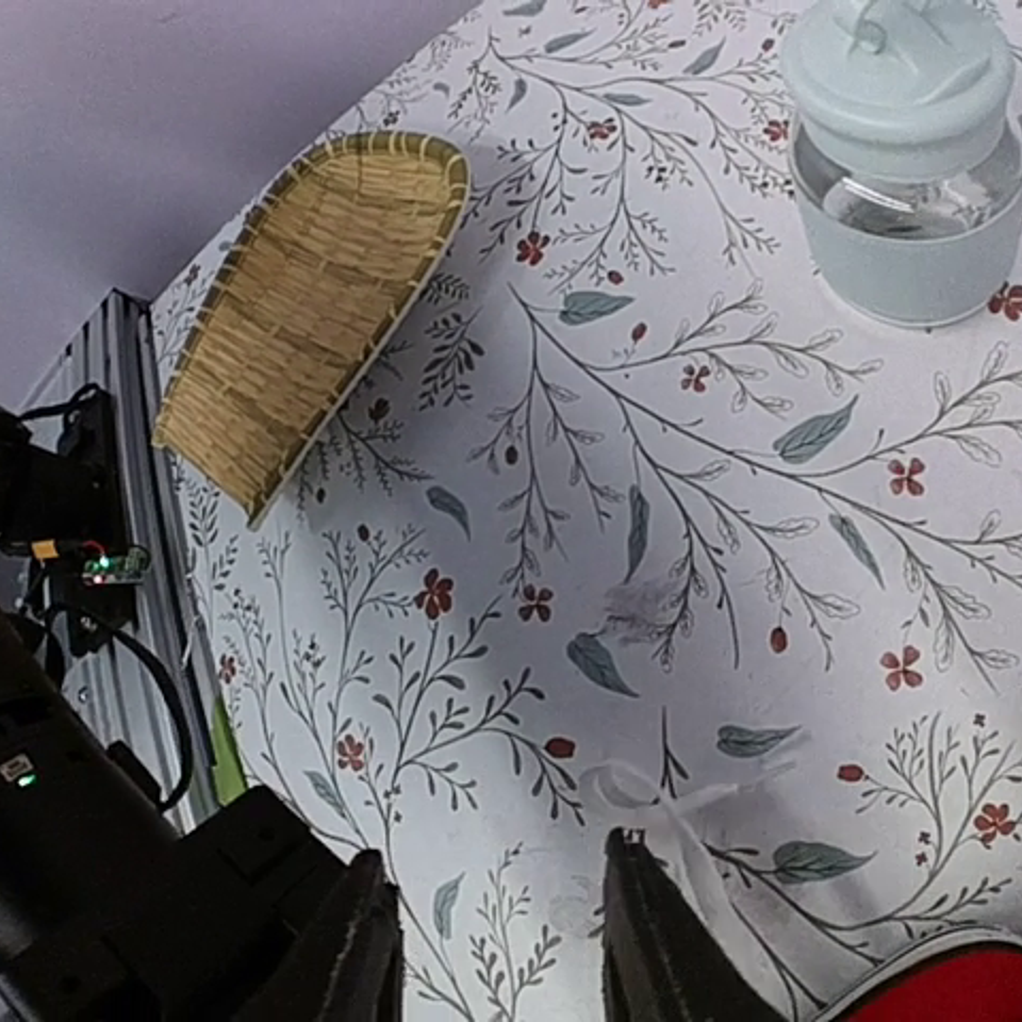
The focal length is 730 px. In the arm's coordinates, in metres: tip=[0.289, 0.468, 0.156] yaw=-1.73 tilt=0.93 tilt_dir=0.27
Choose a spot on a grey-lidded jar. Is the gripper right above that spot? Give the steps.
Grey-lidded jar: at (905, 147)
Going straight down, the gripper lands at: (723, 809)
Gap right in the image ~ 0.093 m
Gap up in the image ~ 0.152 m
Image right, in the arm's axes = (cos(yaw), sin(yaw)) = (cos(-1.73), sin(-1.73)) = (-0.159, -0.987)
Image up, in the arm's axes = (-sin(yaw), cos(yaw)) = (0.987, -0.159)
Move = gap right * image right + gap up * image up = 0.093 * (-0.159, -0.987) + 0.152 * (0.987, -0.159) = (0.135, -0.116) m
New position = tip + move = (0.289, 0.468) + (0.135, -0.116) = (0.424, 0.352) m
Distance to move = sqrt(0.135**2 + (-0.116)**2) = 0.178 m
Lined up (within 0.02 m)? 0.178 >= 0.02, so no
